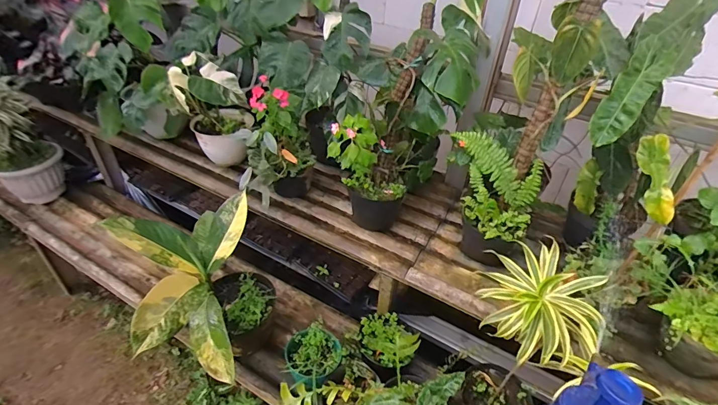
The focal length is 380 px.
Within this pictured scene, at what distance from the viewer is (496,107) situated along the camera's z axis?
1.350m

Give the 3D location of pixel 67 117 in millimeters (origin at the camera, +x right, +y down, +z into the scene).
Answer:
(-1041, -304, 1367)

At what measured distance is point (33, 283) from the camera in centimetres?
178.5

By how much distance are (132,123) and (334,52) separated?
731 millimetres

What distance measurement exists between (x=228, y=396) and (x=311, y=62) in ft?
3.964

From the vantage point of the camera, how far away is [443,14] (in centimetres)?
102.6

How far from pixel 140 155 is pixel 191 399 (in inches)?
36.42

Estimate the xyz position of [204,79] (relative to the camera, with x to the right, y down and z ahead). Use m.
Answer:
(-0.449, -0.356, 1.116)

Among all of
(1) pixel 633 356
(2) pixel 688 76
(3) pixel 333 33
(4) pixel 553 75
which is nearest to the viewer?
(4) pixel 553 75

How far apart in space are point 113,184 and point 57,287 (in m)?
0.537

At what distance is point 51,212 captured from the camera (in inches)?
60.36

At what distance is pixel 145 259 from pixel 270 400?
718mm

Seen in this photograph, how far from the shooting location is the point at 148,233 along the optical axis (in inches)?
36.95

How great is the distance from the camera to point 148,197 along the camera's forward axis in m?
1.687

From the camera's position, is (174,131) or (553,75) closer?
(553,75)

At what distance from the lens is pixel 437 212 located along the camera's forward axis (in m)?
1.237

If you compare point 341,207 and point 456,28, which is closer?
point 456,28

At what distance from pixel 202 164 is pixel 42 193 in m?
0.777

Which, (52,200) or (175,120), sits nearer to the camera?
(175,120)

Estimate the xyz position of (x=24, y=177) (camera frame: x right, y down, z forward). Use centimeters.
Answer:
(-125.2, -9.3, 143.6)

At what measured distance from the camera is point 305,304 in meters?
1.255

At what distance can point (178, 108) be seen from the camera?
1.267 metres

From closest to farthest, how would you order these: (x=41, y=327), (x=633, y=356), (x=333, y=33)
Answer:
(x=633, y=356)
(x=333, y=33)
(x=41, y=327)
